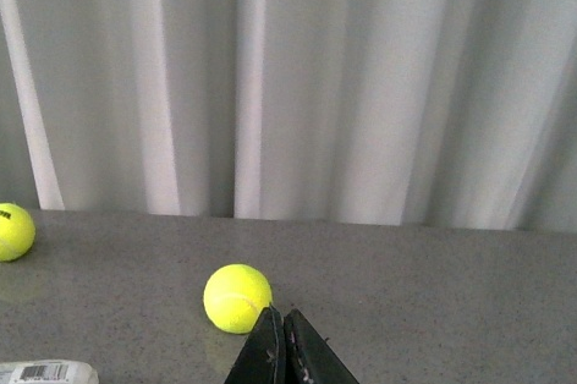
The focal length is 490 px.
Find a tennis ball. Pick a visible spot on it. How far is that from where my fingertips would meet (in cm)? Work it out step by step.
Where the fingertips would meet: at (268, 322), depth ≈ 10.0 cm
Tennis ball: at (236, 295), depth ≈ 46.0 cm
Forward = object depth − fingertip depth = 46.0 − 10.0 = 36.0 cm
Right of the fingertips ≈ -0.2 cm
Down from the fingertips ≈ 5.5 cm
Total distance = √(forward² + right² + down²) = √(36.0² + (-0.2)² + 5.5²) = 36.4 cm
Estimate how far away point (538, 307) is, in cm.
53.6
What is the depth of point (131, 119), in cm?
65.0
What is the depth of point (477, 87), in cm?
61.3
